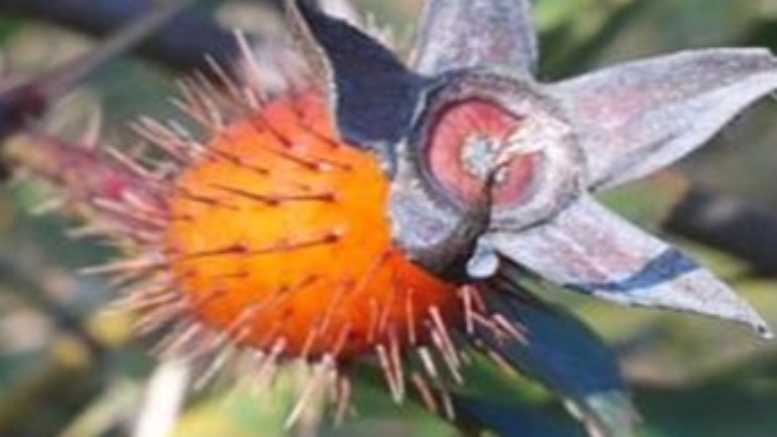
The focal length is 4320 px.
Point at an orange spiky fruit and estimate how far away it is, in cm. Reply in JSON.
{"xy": [275, 243], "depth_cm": 28.7}
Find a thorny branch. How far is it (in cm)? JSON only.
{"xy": [189, 44], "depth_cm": 37.8}
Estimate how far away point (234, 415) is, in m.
0.412
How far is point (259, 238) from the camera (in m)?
0.289
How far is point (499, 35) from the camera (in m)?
0.277
